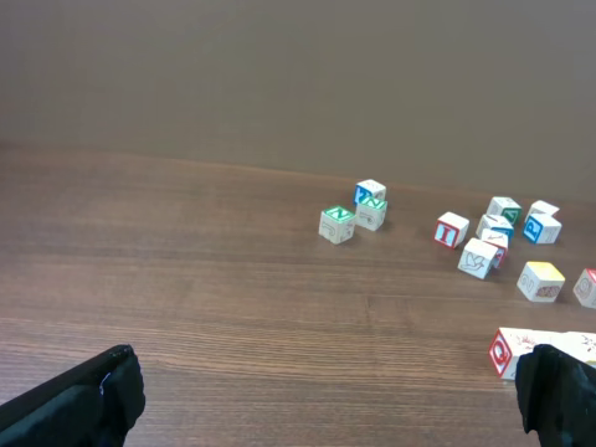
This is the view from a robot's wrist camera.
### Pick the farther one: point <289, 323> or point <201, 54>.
point <201, 54>

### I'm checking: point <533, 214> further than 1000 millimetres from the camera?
No.

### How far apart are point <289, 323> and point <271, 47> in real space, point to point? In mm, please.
376

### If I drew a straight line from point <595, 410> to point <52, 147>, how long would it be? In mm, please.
701

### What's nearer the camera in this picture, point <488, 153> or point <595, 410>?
point <595, 410>

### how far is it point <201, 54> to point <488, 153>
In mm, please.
441

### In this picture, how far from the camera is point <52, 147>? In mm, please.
618

